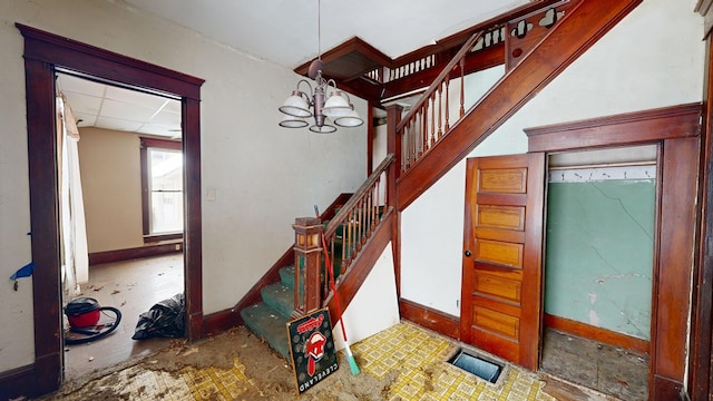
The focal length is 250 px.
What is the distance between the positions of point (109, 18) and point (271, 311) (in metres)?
3.14

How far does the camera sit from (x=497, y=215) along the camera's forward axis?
243 cm

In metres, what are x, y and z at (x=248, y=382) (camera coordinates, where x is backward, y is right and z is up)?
(-2.08, -0.88, -1.49)

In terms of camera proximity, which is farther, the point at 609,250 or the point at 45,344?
the point at 609,250

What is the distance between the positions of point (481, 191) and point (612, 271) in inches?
67.3

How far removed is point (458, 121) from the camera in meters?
2.63

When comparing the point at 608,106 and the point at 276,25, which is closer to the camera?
the point at 608,106

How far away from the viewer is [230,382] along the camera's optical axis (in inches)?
81.8

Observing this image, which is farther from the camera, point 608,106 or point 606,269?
point 606,269

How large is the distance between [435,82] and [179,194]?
682 centimetres

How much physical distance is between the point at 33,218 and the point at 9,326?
795 mm

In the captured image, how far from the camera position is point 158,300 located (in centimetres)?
360

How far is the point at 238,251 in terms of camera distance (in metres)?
3.01

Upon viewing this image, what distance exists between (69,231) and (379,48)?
4691 millimetres

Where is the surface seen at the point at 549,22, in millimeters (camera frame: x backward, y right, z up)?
(-2914, 2210, 2032)

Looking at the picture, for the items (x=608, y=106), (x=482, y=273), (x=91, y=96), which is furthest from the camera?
(x=91, y=96)

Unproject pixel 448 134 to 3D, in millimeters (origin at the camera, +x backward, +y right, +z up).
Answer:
(-2707, 976, 704)

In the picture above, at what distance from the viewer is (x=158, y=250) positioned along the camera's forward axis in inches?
241

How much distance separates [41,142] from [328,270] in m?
2.47

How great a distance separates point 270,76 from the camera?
3.19 metres

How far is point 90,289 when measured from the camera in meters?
3.93

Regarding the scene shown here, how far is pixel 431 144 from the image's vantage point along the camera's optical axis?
9.36ft

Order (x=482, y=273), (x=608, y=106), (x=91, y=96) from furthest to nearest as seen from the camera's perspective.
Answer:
(x=91, y=96) > (x=482, y=273) > (x=608, y=106)
